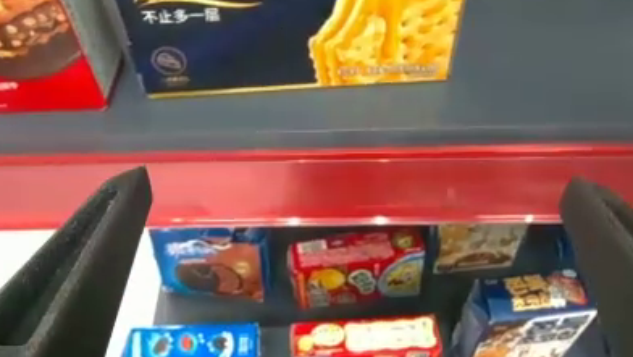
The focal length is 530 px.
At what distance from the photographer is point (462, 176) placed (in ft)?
0.835

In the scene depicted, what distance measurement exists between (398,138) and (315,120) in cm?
4.0

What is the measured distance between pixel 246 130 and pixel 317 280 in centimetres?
34.9

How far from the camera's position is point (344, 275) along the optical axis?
1.881 ft

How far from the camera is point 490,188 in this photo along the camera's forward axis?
25.8 cm

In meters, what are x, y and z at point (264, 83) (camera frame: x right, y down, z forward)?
(-0.025, -0.047, 0.266)

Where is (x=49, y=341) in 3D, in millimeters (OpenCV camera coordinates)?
(-41, 25, 78)

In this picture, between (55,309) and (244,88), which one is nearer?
(55,309)

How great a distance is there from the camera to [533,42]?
29.5cm

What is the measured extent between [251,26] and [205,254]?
15.08 inches

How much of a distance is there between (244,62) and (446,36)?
9.6 cm

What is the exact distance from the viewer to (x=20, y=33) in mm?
226

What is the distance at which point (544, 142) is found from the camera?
0.253 meters

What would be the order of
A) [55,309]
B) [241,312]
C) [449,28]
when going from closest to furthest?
[55,309] < [449,28] < [241,312]

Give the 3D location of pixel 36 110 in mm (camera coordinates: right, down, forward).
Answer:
(-136, -33, 259)

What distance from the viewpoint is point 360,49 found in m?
0.256

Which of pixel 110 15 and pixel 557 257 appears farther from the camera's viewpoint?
pixel 557 257

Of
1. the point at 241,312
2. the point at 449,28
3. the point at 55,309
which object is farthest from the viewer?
the point at 241,312

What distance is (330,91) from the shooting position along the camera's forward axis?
0.890 ft

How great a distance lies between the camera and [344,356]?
49.4 cm

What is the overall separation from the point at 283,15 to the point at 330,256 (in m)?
0.362

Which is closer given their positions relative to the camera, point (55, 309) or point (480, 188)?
point (55, 309)

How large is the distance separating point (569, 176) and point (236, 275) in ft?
1.367
